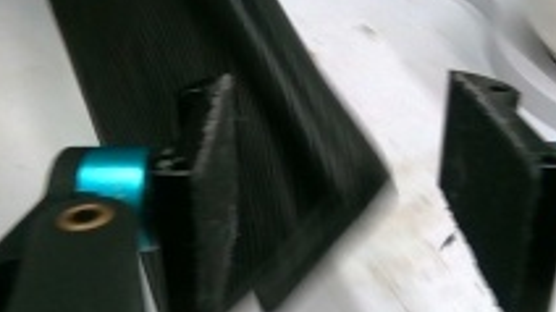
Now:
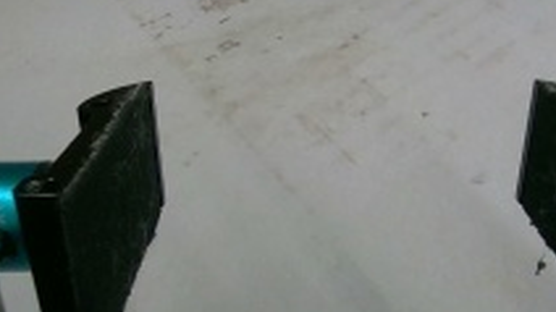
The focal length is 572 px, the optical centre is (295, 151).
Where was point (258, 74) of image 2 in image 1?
hidden
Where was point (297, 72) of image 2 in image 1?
[370, 220]
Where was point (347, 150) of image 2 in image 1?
[407, 306]
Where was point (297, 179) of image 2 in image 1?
out of view
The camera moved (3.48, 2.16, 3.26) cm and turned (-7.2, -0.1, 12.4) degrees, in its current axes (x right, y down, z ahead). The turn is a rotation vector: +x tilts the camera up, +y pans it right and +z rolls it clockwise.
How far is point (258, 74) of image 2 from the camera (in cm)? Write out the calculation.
Match in image 1: hidden, so can't triangulate
Depth: about 21.8 cm
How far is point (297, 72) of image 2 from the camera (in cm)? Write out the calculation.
Match in image 1: (370, 220)
Lens distortion: small
With the camera's turn undone = (370, 220) rotated by (7.2, 0.1, -12.4) degrees = (376, 131)
Shift in x = 376 - 297 = 79 px
Pixels from centre = 376 - 295 = 81 px
Depth = (focal length * move right - pixels from centre * move ahead) / shift = (572 * 3.48 - 81 * 3.26) / 79 = (1990.56 - 264.06) / 79 = 1726.5 / 79 = 21.9 cm
